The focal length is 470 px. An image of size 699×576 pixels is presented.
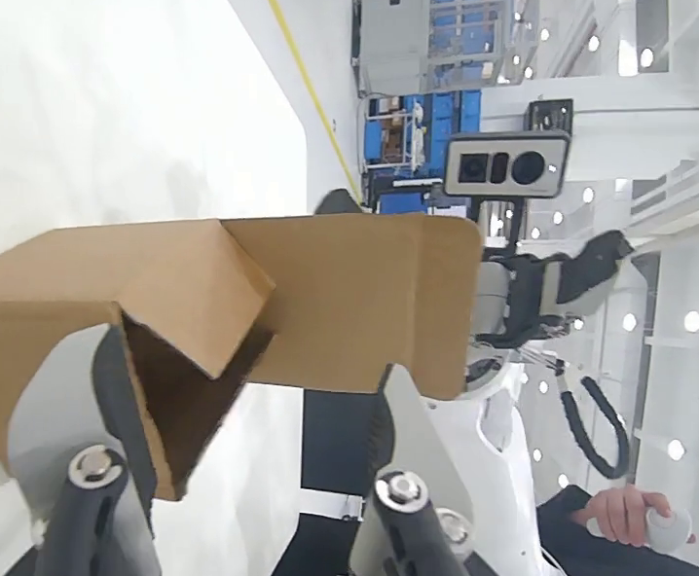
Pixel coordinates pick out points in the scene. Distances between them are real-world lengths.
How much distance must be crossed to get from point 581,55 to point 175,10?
344.31 inches

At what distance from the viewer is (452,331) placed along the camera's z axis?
18.8 centimetres

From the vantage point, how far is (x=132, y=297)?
128 millimetres

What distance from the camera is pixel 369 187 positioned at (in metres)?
7.63

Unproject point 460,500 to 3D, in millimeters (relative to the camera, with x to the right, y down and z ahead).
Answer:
(22, 40, 88)

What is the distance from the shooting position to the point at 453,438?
376 millimetres

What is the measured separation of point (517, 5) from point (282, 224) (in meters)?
8.05

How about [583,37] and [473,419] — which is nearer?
[473,419]

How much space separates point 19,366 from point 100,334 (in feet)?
0.20

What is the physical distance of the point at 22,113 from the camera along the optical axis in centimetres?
18.8

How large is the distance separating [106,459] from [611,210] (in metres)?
8.52

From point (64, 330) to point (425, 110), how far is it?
8043mm

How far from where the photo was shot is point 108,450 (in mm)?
78

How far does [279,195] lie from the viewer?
58.1cm

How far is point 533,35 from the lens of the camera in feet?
23.95

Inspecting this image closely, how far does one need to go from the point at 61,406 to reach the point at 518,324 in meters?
0.22

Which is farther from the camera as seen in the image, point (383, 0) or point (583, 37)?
point (583, 37)

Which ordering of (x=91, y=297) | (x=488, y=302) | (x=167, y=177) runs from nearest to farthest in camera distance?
(x=91, y=297)
(x=488, y=302)
(x=167, y=177)

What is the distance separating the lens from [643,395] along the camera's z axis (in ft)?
22.63

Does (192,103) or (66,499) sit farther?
(192,103)

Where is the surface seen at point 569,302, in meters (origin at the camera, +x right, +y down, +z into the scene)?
(0.095, 0.007, 0.225)

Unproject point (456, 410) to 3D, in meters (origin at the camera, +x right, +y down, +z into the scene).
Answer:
(0.082, 0.093, 0.368)

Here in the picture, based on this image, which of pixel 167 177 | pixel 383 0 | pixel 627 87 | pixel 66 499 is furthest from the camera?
pixel 627 87
